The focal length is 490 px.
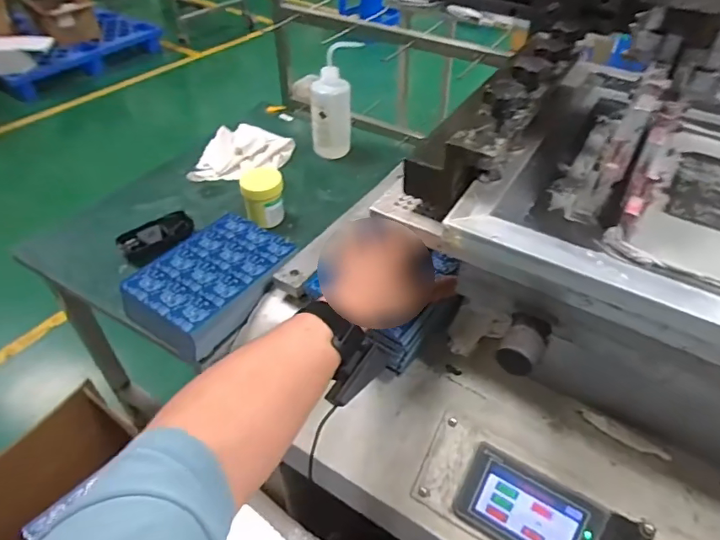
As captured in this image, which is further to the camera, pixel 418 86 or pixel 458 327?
pixel 418 86

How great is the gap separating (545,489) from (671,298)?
0.899 feet

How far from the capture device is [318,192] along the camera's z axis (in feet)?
2.874

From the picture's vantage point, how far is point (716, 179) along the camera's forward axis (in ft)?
1.589

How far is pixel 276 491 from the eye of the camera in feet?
2.601

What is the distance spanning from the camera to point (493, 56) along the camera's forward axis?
1.249 metres

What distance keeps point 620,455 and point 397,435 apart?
0.796 ft

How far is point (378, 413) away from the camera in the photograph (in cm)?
60.7

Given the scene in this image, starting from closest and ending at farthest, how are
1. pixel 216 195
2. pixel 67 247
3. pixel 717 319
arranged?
1. pixel 717 319
2. pixel 67 247
3. pixel 216 195

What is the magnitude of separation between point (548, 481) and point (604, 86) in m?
0.493

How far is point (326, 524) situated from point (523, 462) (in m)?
0.455

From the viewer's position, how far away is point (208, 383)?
36.8 cm

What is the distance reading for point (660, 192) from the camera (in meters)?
0.466

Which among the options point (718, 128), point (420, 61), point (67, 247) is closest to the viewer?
point (718, 128)

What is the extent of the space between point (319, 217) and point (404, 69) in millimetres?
1184

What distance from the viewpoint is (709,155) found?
20.08 inches

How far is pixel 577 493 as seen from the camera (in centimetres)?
50.4

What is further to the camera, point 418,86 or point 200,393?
point 418,86

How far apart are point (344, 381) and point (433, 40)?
1.094 metres

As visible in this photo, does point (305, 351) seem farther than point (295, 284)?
No

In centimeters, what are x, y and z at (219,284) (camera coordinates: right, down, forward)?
(-18.0, 1.8, 63.6)

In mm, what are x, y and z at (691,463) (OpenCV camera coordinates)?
(333, 194, 491)

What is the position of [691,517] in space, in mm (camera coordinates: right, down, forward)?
(317, 236, 469)
